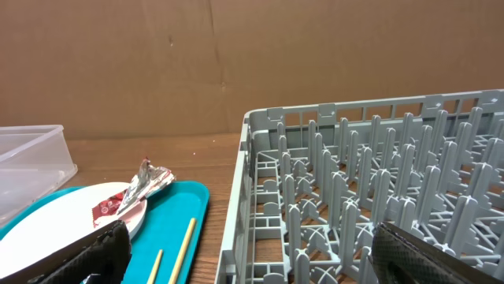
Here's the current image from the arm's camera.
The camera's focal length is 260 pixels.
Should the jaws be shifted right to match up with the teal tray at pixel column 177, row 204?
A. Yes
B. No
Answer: B.
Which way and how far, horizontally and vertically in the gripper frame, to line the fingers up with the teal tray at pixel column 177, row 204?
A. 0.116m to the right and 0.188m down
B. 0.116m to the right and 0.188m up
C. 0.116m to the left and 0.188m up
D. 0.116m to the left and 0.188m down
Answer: D.
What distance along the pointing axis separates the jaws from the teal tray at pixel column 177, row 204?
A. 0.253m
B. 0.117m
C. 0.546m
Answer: A.
